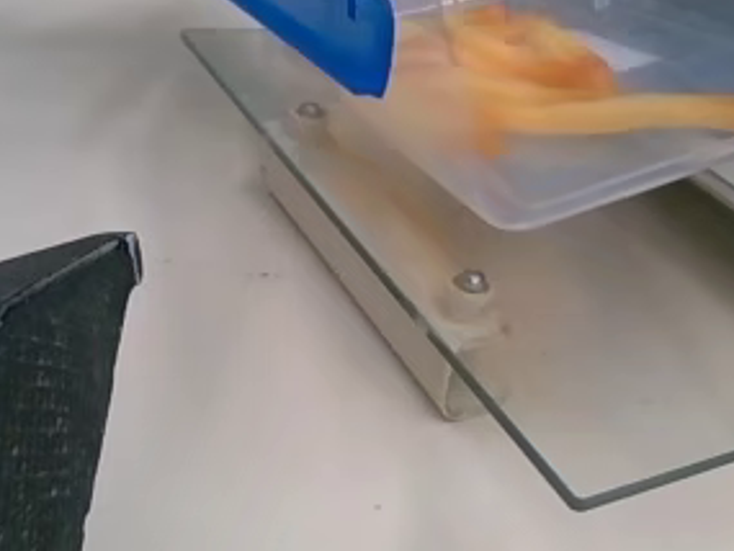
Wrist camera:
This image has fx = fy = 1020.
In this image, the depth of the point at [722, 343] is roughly 29.9 centimetres.
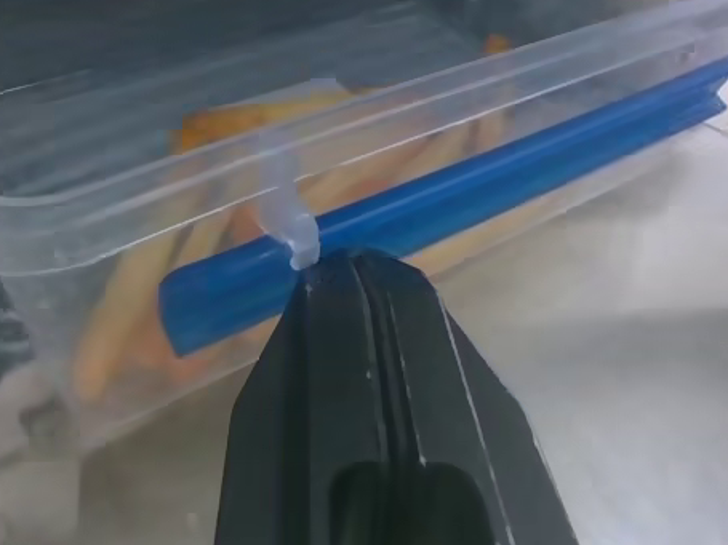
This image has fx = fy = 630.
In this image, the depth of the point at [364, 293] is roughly 7.8 centimetres.
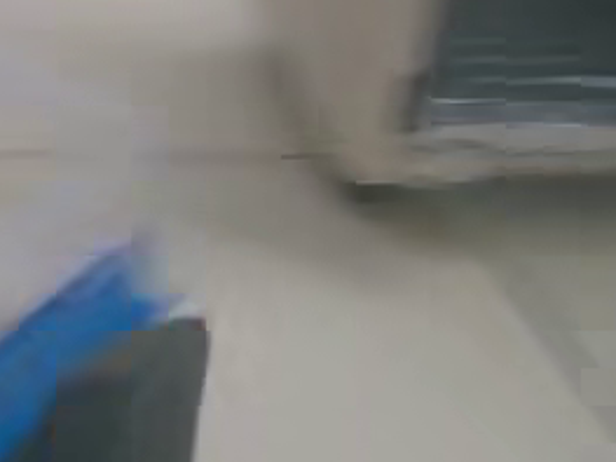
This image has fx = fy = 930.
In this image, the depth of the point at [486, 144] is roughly 28.6 centimetres.
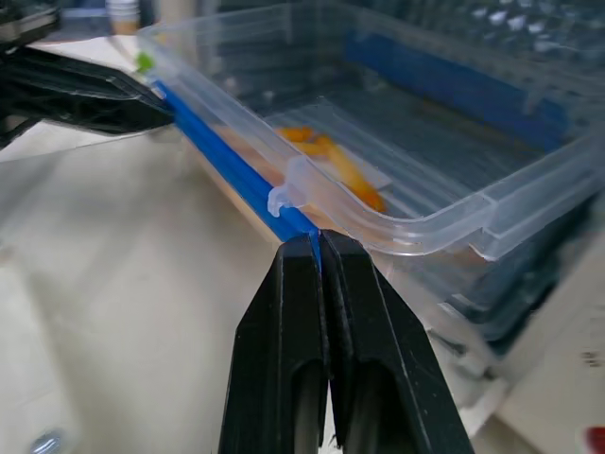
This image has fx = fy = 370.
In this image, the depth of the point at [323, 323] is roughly 6.4 centimetres.
